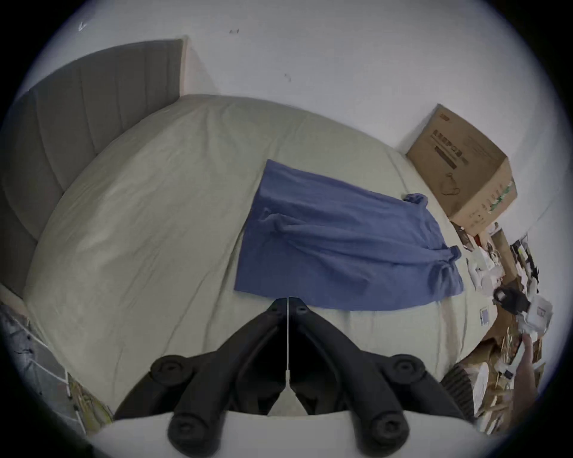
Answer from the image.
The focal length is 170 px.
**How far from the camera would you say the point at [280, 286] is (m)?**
0.229

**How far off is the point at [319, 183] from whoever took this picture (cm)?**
38.7

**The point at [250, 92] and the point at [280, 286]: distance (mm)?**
938

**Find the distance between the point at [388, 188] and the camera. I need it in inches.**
19.5

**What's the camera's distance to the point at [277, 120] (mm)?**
583

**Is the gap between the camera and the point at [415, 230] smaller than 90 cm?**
Yes.

